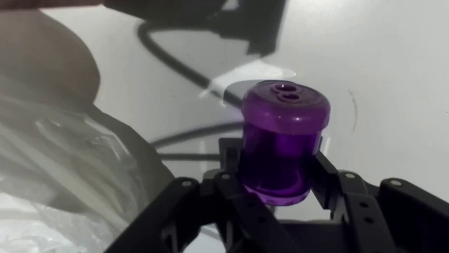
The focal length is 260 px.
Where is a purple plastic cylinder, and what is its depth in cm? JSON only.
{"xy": [286, 109], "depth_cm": 12.3}
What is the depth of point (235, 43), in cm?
14.9
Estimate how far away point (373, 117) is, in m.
0.174
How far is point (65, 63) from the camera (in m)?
0.151
